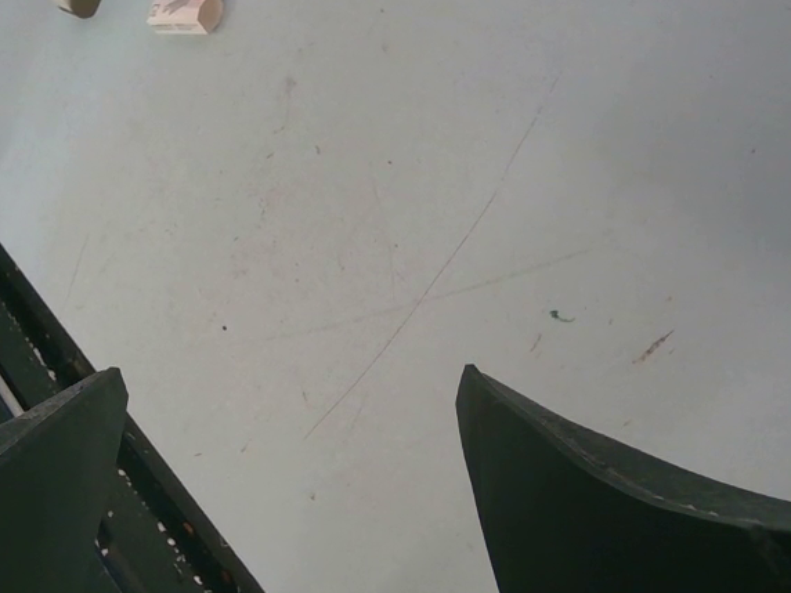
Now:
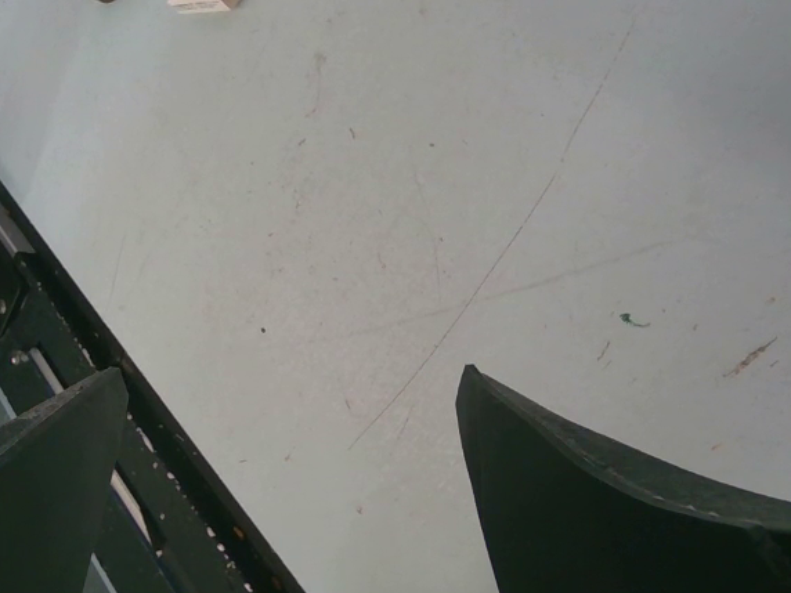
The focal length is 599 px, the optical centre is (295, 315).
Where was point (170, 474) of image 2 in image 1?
[121, 471]
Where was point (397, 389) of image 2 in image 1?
[352, 380]
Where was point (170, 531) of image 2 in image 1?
[118, 528]
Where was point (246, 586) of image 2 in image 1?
[196, 579]
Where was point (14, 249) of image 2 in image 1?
out of view
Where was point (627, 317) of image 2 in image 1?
[555, 313]
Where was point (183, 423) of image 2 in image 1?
[138, 420]
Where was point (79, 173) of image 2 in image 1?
[42, 176]
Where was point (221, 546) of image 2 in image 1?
[172, 540]
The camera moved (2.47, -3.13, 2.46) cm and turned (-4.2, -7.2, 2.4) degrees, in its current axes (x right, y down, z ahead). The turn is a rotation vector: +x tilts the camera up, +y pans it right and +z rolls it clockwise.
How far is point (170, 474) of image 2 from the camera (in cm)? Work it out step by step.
Same point in image 1: (121, 471)
Lens distortion: small
Corrected for the turn = (121, 471) rotated by (4.2, 7.2, -2.4) degrees = (208, 427)
Shift in y = 427 − 474 = -47 px
Pixels from centre = 427 − 315 = 112 px
Depth = (focal length × move down − pixels from centre × move ahead) ÷ shift = (599 × (-3.13) − 112 × 2.46) ÷ (-47) = (-1874.87 − 275.52) ÷ (-47) = -2150.39 ÷ (-47) = 45.8 cm
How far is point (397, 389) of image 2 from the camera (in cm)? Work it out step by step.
Same point in image 1: (352, 380)
Lens distortion: small
Corrected for the turn = (352, 380) rotated by (4.2, 7.2, -2.4) degrees = (431, 333)
Shift in y = 333 − 389 = -56 px
Pixels from centre = 333 − 315 = 18 px
Depth = (focal length × move down − pixels from centre × move ahead) ÷ shift = (599 × (-3.13) − 18 × 2.46) ÷ (-56) = (-1874.87 − 44.28) ÷ (-56) = -1919.15 ÷ (-56) = 34.3 cm
